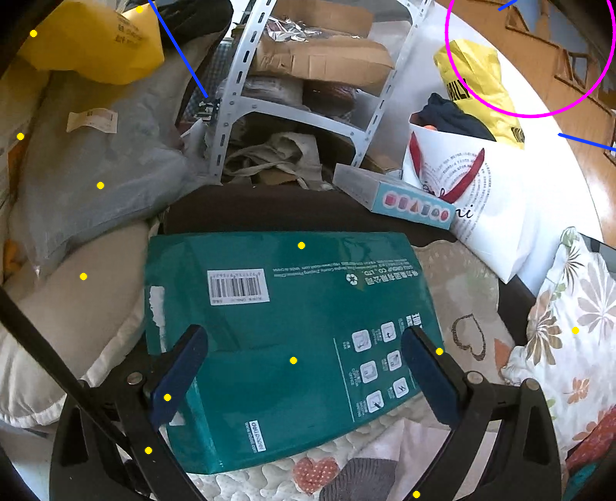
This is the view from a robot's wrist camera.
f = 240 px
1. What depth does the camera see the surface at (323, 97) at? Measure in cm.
53 cm
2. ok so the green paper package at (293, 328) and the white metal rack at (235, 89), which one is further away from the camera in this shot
the white metal rack
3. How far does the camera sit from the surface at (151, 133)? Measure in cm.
26 cm
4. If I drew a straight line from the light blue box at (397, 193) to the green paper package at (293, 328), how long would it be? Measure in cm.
30 cm
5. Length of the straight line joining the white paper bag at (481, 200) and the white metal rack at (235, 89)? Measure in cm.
57 cm
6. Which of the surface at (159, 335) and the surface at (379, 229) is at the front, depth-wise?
the surface at (159, 335)
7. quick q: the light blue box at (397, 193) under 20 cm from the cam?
no
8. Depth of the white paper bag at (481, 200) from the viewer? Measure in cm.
39 cm
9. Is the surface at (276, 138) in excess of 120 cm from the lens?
no
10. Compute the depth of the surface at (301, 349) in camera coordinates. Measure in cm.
20 cm
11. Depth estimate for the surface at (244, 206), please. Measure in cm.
31 cm
